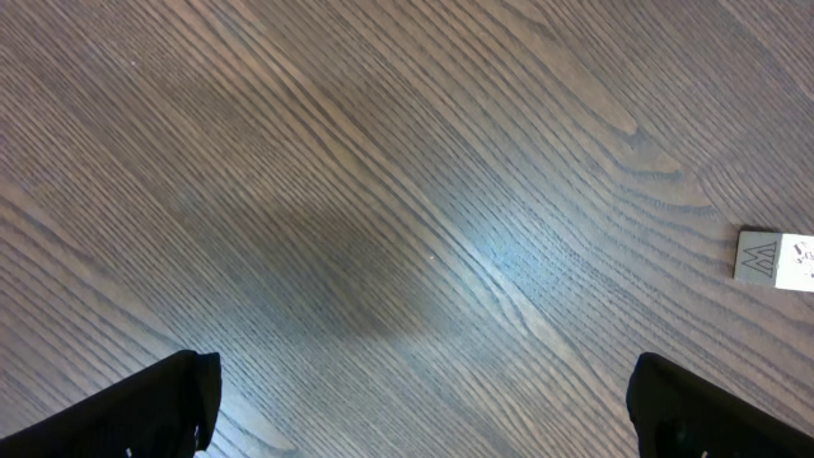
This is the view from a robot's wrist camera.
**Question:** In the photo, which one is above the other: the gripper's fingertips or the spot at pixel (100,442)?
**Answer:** The gripper's fingertips appear above the spot at pixel (100,442) in the photo.

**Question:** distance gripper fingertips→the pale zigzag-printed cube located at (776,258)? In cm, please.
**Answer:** 24.5 centimeters from the fingertips.

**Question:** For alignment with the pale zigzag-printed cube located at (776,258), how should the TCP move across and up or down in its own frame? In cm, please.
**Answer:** It's 20.6 centimeters right and 4.2 centimeters down in the gripper's frame.

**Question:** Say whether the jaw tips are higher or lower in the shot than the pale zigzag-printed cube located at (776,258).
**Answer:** The jaw tips are lower in the shot.

